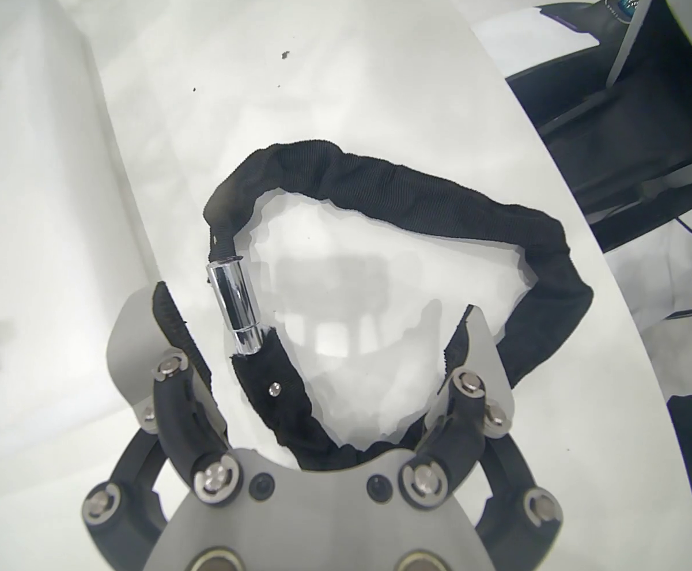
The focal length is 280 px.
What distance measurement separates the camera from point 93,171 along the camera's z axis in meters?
0.154

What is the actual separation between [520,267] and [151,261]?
0.751ft

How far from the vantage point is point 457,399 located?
80mm

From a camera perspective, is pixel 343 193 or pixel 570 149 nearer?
pixel 343 193

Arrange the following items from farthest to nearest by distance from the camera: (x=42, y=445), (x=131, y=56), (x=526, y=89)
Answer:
(x=526, y=89)
(x=131, y=56)
(x=42, y=445)

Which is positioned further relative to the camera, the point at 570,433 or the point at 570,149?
the point at 570,149

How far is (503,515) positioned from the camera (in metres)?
0.065

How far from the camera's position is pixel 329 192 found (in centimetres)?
16.1

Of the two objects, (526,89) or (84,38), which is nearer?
(84,38)

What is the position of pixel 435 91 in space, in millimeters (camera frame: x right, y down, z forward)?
(59, -128, 185)

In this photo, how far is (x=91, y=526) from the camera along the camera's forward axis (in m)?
0.052

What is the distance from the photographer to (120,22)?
0.190 meters

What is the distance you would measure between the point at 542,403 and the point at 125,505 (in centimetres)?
19.9

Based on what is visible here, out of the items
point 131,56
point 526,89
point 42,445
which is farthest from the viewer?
point 526,89

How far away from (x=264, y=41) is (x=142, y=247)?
16.8cm

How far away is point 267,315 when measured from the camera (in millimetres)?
164

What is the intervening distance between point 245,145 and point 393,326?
0.151 m

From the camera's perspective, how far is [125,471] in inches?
2.64

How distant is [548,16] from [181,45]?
2.074 ft

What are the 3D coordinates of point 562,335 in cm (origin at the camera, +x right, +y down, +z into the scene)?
(11.4, 2.6, 14.8)

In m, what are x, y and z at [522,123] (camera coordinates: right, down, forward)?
(0.115, -0.105, 0.184)

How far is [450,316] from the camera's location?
167mm

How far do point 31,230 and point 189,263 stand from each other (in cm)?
8.8
